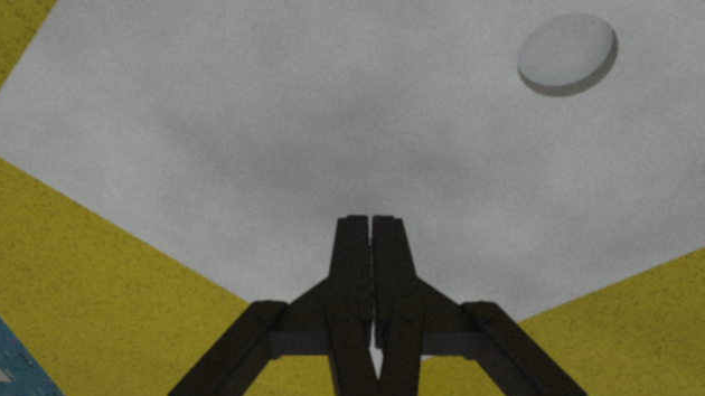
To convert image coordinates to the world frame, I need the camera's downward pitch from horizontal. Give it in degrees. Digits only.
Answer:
45
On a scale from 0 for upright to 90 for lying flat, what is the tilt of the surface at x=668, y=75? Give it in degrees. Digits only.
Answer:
90
